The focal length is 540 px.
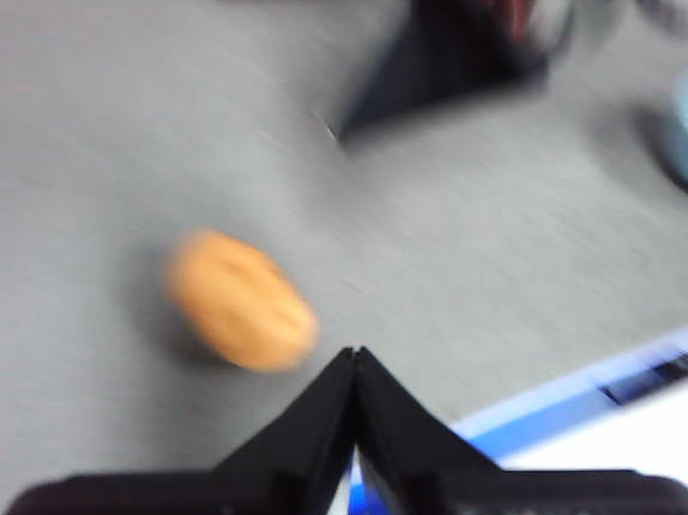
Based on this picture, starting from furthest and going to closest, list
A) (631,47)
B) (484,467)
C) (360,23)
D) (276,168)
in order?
1. (631,47)
2. (360,23)
3. (276,168)
4. (484,467)

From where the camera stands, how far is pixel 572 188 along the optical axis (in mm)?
455

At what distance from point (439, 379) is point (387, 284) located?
2.94 inches

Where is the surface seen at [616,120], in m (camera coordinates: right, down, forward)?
(0.251, -0.127, 0.499)

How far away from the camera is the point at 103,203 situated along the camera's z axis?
1.264 ft

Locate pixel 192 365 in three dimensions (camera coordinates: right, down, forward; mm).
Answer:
(-95, 68, 345)

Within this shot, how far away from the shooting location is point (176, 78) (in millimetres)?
443

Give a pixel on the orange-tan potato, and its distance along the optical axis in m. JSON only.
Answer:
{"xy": [240, 302], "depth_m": 0.306}

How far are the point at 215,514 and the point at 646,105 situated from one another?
1.889ft

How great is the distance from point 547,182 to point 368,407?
0.40 m

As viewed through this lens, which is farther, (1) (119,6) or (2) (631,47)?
(2) (631,47)

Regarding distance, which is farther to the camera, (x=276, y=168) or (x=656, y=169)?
(x=656, y=169)

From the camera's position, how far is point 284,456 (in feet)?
0.27

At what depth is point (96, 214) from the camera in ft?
1.25

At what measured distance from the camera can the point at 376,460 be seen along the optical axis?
9.2 cm

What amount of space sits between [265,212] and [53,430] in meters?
0.19

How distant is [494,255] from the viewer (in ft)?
1.36

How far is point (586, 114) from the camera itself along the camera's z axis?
1.631ft
